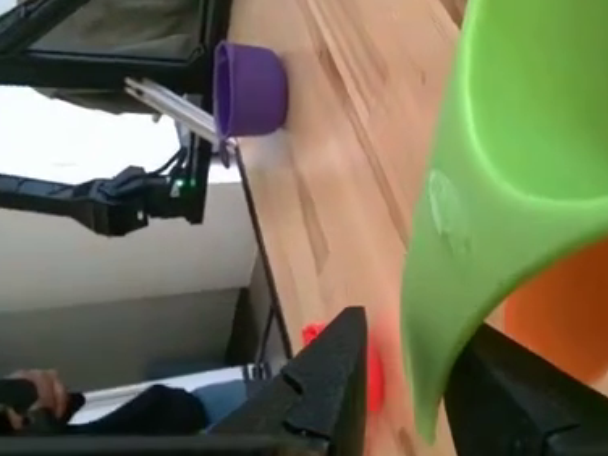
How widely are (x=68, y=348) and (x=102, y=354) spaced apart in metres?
0.25

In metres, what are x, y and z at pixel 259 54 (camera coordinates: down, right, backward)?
(-0.135, -0.033, -0.415)

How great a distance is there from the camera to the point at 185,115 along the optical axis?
626 millimetres

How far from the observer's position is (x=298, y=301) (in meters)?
0.44

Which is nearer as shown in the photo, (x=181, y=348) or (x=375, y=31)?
(x=375, y=31)

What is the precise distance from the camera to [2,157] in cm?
288.5

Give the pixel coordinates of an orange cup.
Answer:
(607, 291)

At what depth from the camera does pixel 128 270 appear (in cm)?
355.1

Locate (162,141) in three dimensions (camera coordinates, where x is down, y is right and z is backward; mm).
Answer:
(-490, -791, -3086)

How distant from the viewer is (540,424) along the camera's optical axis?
5.9 cm

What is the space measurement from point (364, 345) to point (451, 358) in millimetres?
16

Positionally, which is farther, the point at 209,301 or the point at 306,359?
the point at 209,301

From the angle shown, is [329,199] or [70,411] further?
[70,411]

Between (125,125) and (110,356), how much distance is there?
196.8 centimetres

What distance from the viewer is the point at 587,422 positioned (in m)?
0.06

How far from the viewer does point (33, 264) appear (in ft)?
10.79

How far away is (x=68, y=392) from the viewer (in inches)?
26.19

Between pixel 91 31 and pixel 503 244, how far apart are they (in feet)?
4.40
